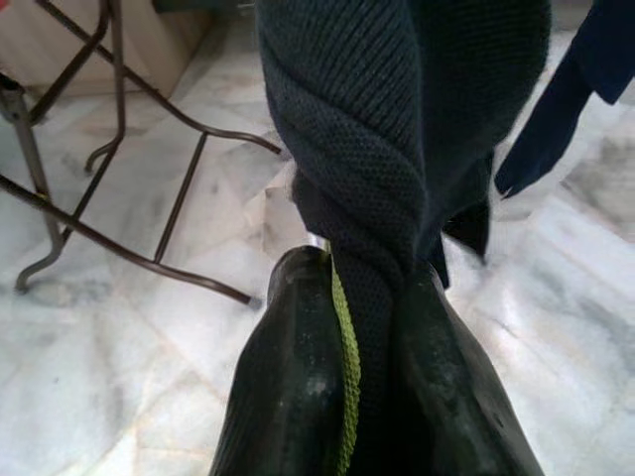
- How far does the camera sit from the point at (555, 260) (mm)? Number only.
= 840
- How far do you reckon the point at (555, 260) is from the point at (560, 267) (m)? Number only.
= 0.018
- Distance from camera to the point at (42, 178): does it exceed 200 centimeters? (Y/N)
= N
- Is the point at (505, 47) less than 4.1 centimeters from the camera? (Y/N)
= N
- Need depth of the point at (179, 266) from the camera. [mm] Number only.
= 964
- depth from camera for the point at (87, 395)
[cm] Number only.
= 81.2
